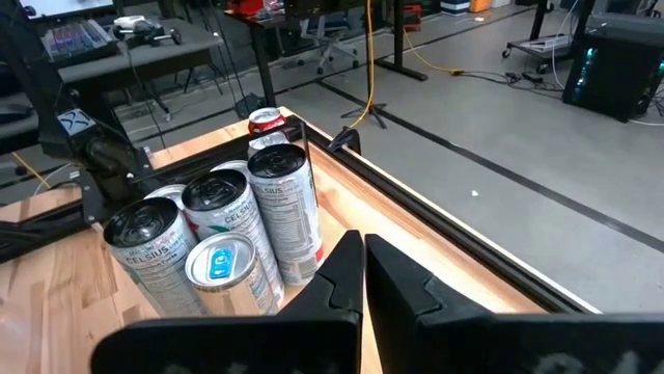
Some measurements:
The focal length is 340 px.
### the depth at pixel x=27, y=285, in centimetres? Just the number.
48.0

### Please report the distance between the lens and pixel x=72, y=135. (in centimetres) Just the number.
47.7

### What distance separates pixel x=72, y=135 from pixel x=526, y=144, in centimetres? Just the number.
230.5

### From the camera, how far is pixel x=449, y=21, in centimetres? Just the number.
463.4

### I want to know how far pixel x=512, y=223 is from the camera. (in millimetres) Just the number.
1617

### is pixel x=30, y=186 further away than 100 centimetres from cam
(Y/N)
Y.

